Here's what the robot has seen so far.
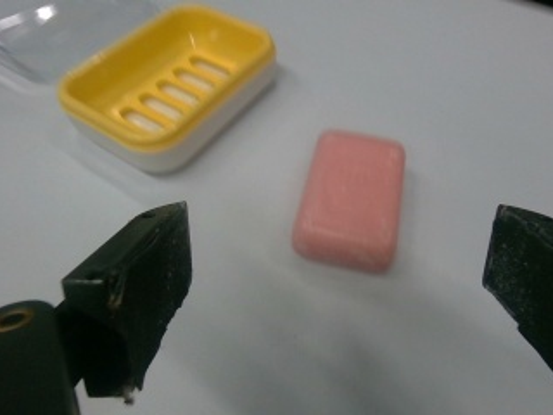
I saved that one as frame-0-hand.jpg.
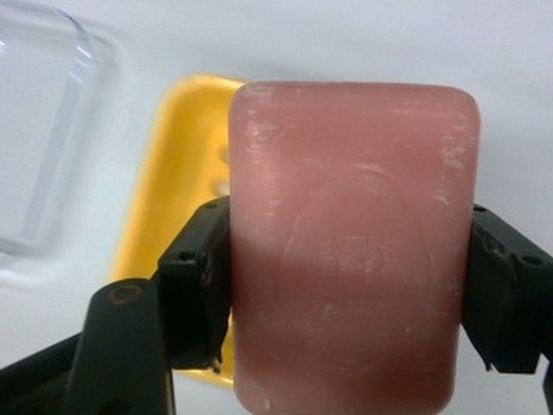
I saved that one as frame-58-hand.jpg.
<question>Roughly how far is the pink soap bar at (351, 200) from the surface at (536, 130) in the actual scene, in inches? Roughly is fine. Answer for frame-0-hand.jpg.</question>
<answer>about 7 inches</answer>
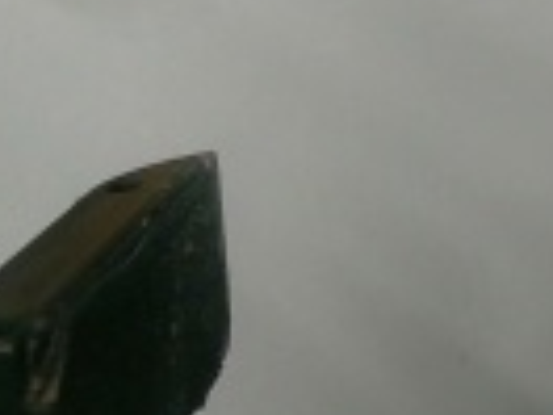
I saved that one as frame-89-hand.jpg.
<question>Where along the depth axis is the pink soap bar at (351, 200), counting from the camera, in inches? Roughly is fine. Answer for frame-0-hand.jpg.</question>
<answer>about 8 inches</answer>
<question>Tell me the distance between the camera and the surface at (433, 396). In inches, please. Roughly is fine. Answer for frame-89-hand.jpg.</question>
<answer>about 7 inches</answer>
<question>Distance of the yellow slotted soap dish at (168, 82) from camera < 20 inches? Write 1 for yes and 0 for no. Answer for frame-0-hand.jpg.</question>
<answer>1</answer>
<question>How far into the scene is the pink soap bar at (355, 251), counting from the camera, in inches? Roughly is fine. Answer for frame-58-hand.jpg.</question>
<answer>about 3 inches</answer>
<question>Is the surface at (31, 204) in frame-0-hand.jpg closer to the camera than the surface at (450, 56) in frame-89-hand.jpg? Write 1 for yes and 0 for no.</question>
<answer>0</answer>
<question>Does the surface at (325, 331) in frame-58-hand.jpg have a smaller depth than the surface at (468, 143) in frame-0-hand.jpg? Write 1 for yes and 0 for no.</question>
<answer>1</answer>
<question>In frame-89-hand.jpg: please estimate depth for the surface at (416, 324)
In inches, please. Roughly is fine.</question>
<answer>about 7 inches</answer>
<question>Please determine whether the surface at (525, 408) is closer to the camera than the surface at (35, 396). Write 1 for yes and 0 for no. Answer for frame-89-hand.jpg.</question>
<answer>0</answer>
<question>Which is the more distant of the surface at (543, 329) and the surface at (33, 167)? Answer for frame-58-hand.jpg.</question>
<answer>the surface at (33, 167)</answer>
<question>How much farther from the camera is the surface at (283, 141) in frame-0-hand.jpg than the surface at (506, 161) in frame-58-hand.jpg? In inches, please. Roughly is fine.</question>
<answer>3 inches</answer>
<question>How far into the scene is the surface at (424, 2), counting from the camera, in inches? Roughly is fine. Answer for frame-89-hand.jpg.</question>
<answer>about 8 inches</answer>
